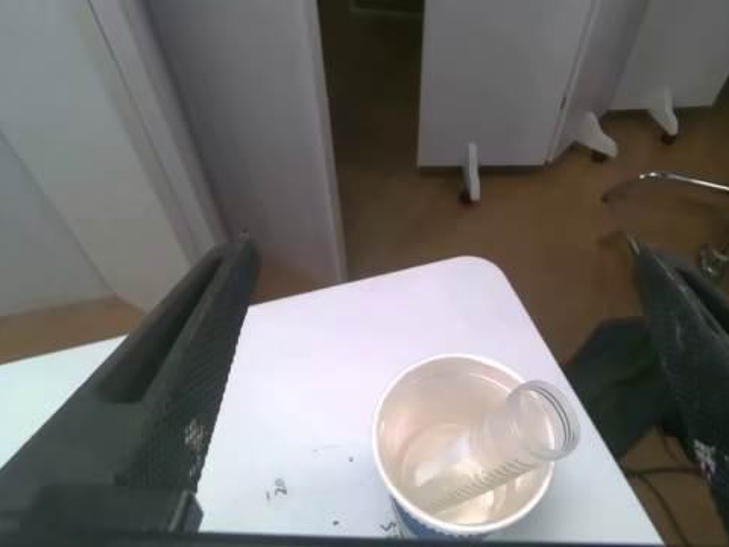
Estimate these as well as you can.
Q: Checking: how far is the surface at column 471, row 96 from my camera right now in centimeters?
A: about 128.8 cm
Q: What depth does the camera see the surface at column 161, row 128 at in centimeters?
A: about 74.1 cm
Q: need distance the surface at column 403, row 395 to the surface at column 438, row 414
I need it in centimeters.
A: about 1.7 cm
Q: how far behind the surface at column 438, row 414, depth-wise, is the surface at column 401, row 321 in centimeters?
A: about 13.0 cm
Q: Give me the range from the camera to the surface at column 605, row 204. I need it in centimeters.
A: about 137.6 cm
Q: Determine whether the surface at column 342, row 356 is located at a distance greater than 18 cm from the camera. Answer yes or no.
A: yes
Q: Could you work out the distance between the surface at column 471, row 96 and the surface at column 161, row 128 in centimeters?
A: about 83.5 cm
